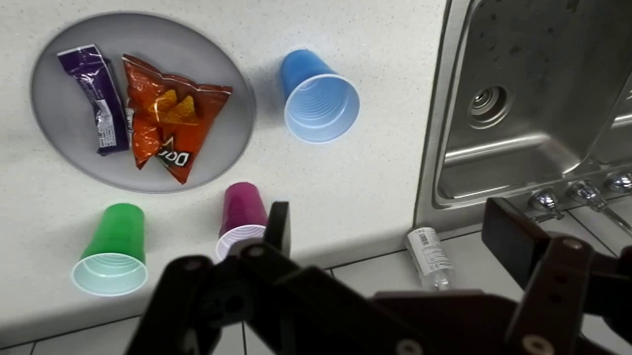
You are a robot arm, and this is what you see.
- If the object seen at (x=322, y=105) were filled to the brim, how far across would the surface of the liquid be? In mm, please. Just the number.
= 85
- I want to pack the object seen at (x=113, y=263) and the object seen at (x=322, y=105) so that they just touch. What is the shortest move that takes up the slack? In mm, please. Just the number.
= 273
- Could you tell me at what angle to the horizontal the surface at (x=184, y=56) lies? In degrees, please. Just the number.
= 0
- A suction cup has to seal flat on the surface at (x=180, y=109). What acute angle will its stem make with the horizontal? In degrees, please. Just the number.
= 71
